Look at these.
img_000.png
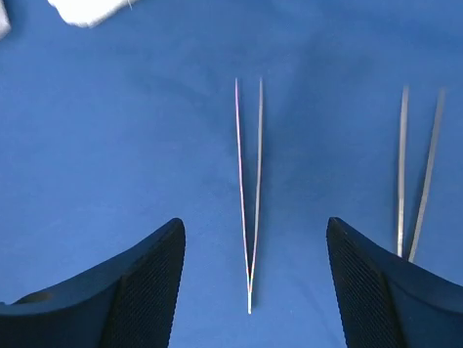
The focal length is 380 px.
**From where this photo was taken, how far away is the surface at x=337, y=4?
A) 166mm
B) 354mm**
A)

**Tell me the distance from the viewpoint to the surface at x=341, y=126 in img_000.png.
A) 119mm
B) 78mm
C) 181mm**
C)

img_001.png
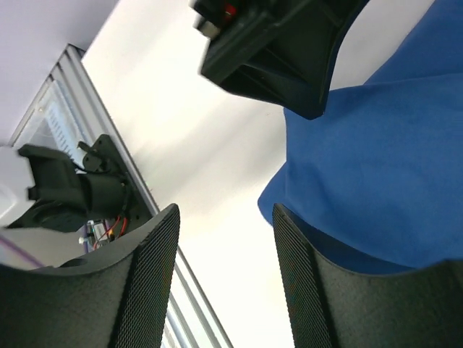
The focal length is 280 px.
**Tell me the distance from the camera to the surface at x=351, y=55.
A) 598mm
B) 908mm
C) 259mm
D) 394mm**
C)

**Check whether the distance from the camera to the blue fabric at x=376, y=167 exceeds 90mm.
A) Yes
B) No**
A)

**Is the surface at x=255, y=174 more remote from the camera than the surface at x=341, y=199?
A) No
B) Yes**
B)

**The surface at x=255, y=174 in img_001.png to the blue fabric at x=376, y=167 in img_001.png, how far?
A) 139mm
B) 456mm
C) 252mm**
A)

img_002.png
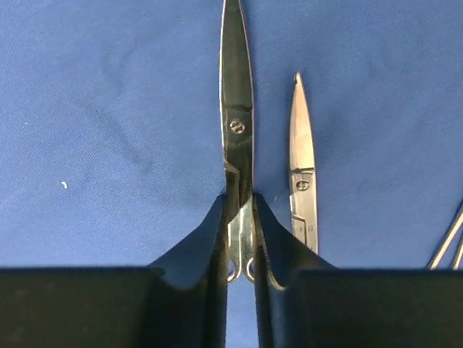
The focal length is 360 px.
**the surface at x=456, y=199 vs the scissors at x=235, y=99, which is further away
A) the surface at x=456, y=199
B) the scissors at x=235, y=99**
A)

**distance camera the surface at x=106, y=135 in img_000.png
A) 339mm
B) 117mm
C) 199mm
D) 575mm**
C)

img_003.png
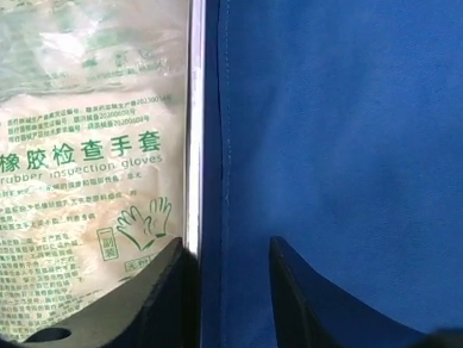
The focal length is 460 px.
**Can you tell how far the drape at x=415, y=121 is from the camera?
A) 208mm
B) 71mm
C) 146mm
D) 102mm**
C)

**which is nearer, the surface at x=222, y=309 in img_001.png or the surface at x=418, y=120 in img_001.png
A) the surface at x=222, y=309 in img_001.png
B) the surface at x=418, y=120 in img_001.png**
B)

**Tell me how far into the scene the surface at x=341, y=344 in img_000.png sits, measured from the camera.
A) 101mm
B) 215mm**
B)

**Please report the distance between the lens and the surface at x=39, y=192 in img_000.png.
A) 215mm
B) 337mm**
A)

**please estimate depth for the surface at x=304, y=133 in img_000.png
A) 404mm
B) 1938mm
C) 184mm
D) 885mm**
C)

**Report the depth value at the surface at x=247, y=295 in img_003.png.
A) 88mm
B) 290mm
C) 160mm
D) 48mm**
C)

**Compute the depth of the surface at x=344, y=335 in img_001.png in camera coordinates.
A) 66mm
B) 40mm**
A)

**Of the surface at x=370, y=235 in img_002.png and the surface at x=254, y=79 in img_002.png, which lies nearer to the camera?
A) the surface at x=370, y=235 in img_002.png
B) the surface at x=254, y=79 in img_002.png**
B)

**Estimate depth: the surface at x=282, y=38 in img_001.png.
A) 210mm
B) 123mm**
B)

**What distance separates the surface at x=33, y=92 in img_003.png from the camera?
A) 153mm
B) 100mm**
A)

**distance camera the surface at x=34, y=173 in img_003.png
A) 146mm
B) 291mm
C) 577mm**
A)

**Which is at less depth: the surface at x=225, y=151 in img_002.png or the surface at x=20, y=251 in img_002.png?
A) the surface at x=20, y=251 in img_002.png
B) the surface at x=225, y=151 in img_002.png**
B)

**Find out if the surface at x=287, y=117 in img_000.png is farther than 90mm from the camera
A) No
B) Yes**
B)

